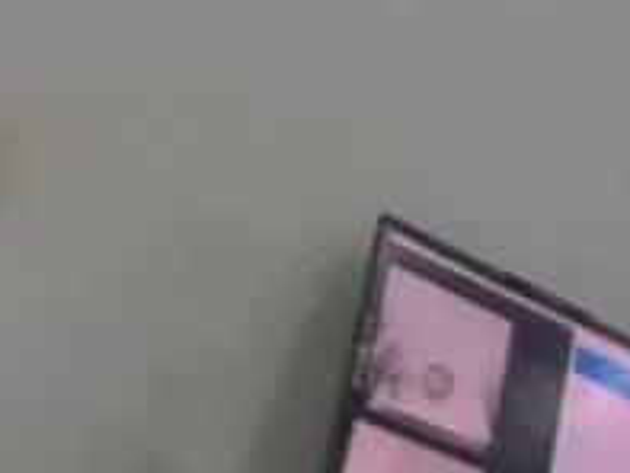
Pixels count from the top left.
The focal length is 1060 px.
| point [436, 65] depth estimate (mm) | 976 |
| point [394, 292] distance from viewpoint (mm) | 901 |
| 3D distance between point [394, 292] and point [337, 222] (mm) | 82 |
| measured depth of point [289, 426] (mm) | 922 |
